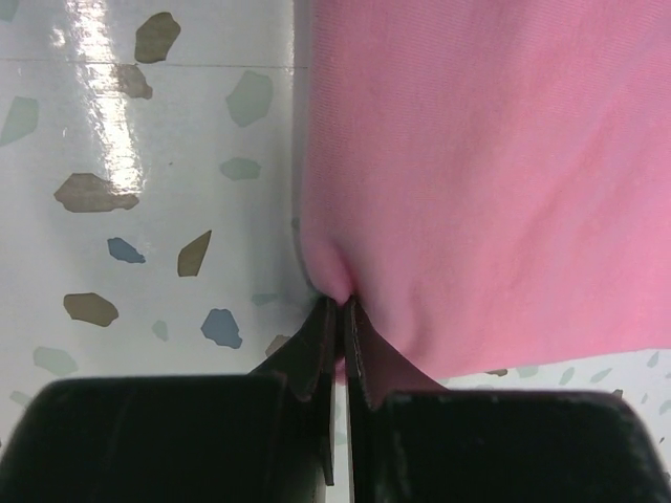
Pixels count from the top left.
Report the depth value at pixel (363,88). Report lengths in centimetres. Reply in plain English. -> Close to 11.4 centimetres.
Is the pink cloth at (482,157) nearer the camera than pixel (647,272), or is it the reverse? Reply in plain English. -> It's the pink cloth at (482,157).
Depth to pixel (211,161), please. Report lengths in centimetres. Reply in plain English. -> Its depth is about 11.9 centimetres.
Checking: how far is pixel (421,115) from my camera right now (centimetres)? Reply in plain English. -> The camera is 12.2 centimetres from pixel (421,115).
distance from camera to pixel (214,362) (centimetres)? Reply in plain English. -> Around 15.2 centimetres.
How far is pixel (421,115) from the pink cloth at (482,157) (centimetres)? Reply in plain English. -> About 2.5 centimetres apart.
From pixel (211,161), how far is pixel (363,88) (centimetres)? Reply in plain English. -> Straight line: 4.8 centimetres.
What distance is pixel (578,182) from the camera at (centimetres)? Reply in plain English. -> 14.4 centimetres or so.
